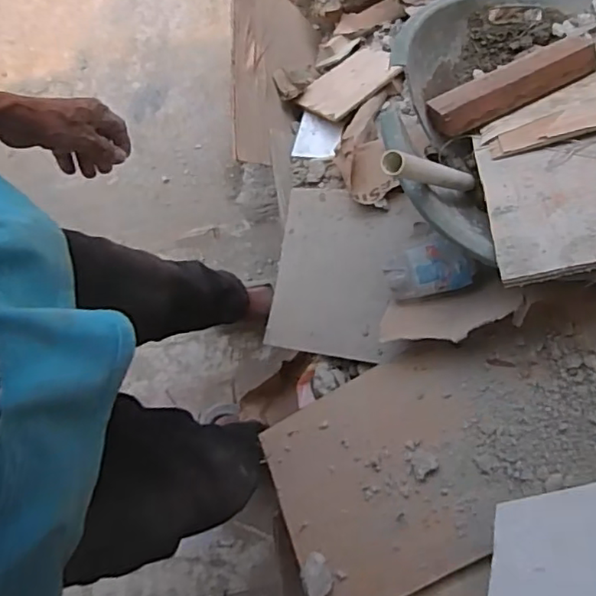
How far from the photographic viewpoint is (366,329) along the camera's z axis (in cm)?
86.6

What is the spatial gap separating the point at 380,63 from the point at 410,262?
0.499 meters

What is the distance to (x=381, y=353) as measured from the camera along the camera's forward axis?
85.9 centimetres

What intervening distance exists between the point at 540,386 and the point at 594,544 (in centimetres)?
20.2

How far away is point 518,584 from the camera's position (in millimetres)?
513

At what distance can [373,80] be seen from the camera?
99.5 cm

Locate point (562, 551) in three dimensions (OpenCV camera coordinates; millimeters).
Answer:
(238, 217, 520)

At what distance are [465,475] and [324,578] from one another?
0.716ft

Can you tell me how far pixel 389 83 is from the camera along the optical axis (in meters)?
0.995

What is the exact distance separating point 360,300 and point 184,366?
0.549m

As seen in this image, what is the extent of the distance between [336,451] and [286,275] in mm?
275

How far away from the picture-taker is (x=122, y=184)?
5.004 feet

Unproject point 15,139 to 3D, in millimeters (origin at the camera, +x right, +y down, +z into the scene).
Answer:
(-264, -163, 611)

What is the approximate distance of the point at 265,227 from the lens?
4.122 ft

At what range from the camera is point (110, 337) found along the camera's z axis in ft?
1.773

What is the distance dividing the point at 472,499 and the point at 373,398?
0.174 metres

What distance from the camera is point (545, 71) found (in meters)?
0.656

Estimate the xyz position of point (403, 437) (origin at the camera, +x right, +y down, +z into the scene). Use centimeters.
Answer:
(14.5, 16.9, 76.9)
